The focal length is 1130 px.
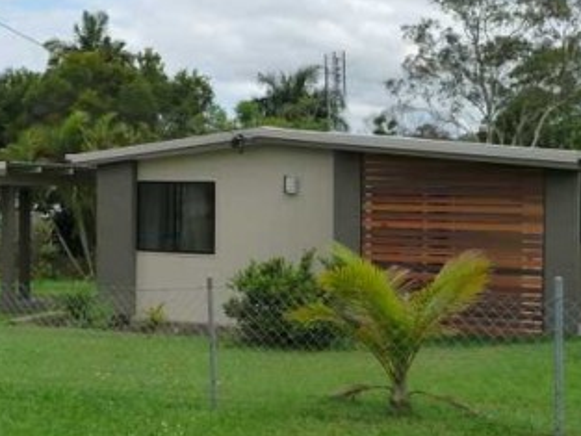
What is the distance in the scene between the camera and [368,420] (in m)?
8.50

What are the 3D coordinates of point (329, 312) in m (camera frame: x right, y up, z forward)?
(0.30, -0.74, 8.96)

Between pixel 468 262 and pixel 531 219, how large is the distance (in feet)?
19.7

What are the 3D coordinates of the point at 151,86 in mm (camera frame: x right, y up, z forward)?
(-4372, 4141, 35248)

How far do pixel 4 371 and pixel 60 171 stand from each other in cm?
787

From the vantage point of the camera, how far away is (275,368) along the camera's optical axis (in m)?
11.9

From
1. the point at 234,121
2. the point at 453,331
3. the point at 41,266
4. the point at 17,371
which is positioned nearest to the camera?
the point at 17,371

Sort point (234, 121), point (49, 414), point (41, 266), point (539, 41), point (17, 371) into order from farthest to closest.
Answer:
point (539, 41) → point (234, 121) → point (41, 266) → point (17, 371) → point (49, 414)

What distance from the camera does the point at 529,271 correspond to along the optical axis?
14797 millimetres

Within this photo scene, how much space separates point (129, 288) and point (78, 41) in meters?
26.1

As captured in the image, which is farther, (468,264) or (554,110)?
(554,110)

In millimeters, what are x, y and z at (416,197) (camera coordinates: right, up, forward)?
(1687, 278, 15355)

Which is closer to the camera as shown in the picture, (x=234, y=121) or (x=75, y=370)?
(x=75, y=370)

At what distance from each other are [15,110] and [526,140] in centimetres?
1694

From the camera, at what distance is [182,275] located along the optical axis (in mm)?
16782

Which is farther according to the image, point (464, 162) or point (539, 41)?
point (539, 41)

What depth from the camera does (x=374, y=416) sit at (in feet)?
28.3

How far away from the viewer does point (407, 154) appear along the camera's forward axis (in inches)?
601

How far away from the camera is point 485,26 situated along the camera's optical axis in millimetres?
37162

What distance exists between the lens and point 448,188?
598 inches

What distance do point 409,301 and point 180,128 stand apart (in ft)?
83.2

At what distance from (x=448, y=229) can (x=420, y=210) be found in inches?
17.7

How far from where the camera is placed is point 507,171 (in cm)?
1488
